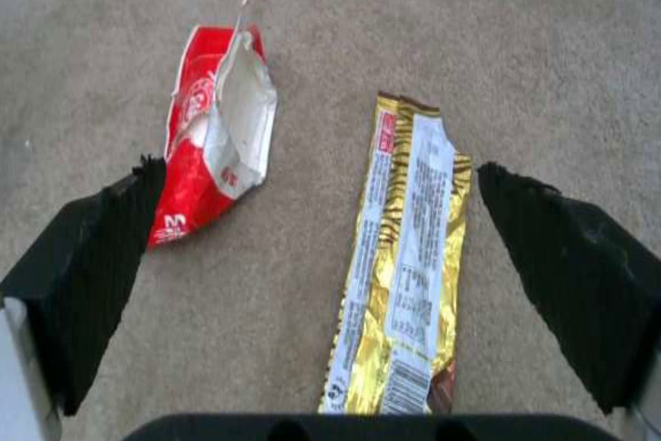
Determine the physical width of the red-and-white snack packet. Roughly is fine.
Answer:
3 inches
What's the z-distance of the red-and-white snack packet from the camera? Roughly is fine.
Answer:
10 inches
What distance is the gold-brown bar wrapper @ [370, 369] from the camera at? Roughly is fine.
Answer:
9 inches
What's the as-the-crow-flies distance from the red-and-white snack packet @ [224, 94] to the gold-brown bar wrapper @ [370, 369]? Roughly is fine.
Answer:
6 inches
